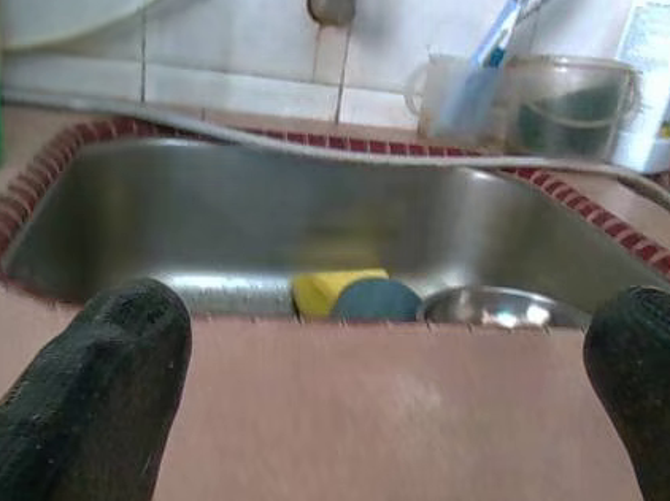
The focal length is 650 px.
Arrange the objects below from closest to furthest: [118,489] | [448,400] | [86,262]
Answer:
[118,489]
[448,400]
[86,262]

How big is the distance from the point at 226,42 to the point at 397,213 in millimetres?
218

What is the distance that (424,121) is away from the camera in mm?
605

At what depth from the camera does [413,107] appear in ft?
2.04

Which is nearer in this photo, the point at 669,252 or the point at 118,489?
the point at 118,489

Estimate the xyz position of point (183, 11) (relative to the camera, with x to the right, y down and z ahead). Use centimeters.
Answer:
(-13.2, -20.8, 56.4)

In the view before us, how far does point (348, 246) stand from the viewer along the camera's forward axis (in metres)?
0.59

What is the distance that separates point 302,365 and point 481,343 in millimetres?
79

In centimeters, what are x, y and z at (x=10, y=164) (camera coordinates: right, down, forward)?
(-19.4, -5.2, 38.6)

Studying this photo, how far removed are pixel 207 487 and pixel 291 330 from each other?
0.291 ft

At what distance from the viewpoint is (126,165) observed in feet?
1.64

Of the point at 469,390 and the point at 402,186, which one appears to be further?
the point at 402,186

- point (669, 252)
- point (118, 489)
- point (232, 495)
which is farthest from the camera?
point (669, 252)

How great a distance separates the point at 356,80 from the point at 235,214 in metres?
0.18

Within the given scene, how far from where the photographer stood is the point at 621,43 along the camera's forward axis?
606 mm

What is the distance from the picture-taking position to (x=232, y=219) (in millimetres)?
556

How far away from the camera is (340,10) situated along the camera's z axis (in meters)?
0.53

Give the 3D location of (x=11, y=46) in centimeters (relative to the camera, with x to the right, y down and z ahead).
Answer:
(-27.1, -17.1, 54.3)

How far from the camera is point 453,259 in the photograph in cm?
60.0

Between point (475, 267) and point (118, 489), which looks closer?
point (118, 489)

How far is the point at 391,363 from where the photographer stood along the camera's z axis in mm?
235

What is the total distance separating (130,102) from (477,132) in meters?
0.32

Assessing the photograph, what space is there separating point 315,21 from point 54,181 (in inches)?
10.94
